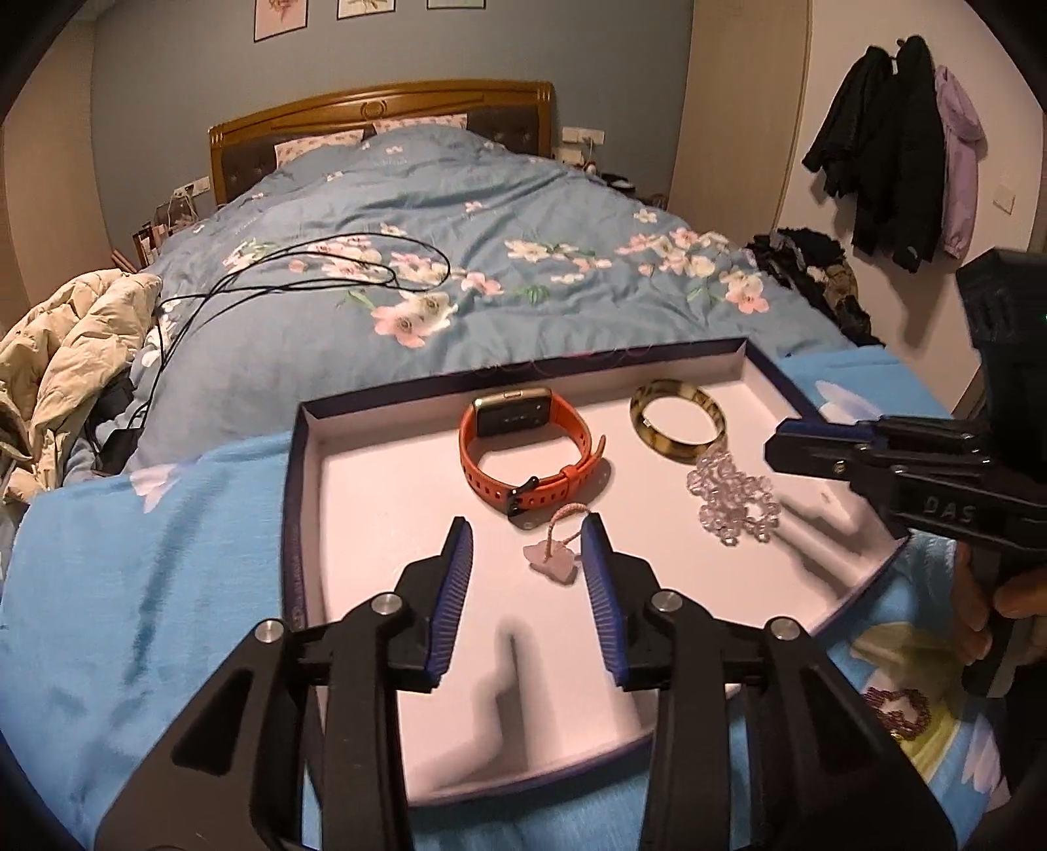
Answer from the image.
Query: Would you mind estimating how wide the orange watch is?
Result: ~6.7 cm.
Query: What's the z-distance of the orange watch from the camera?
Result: ~21.0 cm.
